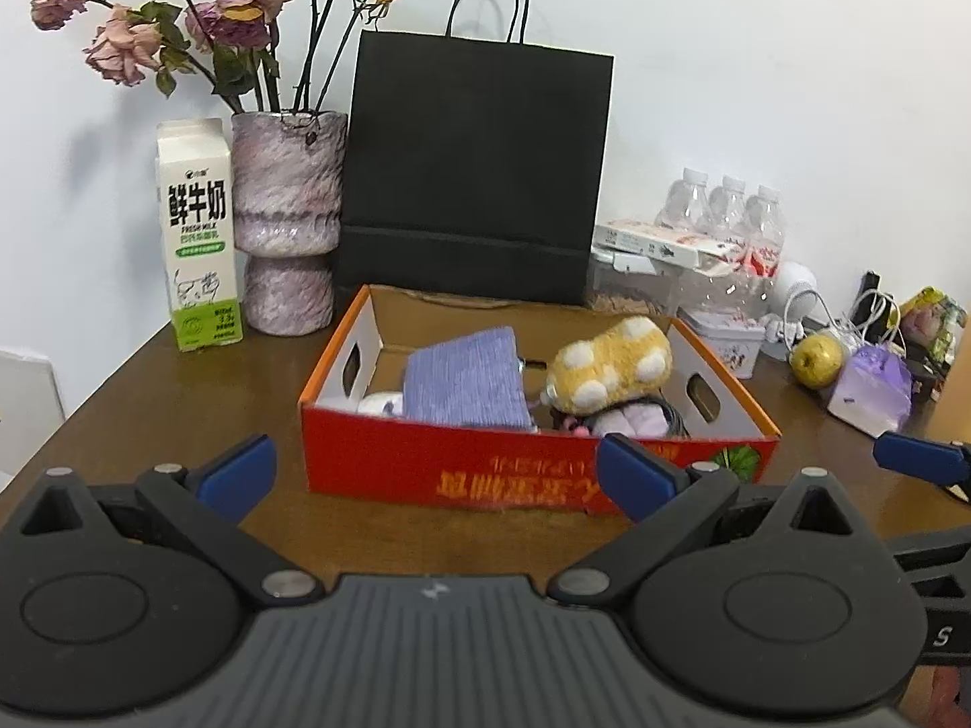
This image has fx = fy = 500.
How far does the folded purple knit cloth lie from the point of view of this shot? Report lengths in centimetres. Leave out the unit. 37.4
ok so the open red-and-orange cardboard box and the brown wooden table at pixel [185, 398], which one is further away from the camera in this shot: brown wooden table
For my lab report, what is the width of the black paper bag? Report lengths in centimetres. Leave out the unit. 25.3
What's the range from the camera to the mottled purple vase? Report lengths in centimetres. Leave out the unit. 47.7
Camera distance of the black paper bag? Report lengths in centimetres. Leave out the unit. 47.2
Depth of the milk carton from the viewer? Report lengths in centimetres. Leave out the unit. 44.7
